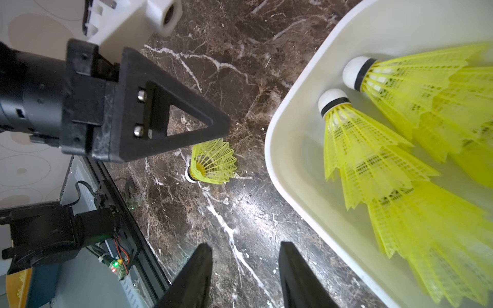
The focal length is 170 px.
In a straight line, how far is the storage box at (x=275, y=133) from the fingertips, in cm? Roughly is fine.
9 centimetres.
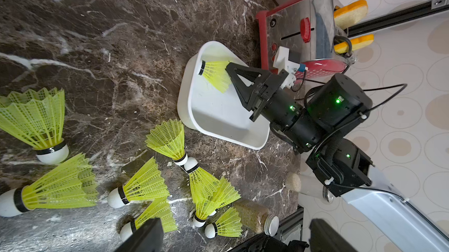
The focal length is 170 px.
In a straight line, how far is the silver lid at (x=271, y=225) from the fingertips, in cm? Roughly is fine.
33 centimetres.
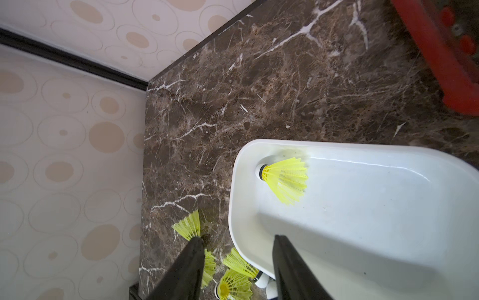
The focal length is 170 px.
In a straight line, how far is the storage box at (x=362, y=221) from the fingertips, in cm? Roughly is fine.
19 centimetres.
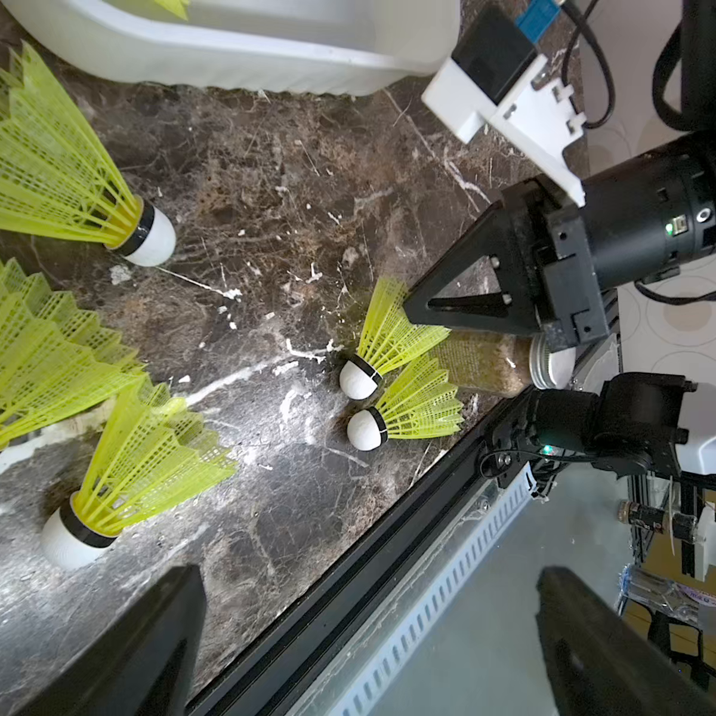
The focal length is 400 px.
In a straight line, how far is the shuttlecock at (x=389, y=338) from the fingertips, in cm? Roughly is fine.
19 centimetres.
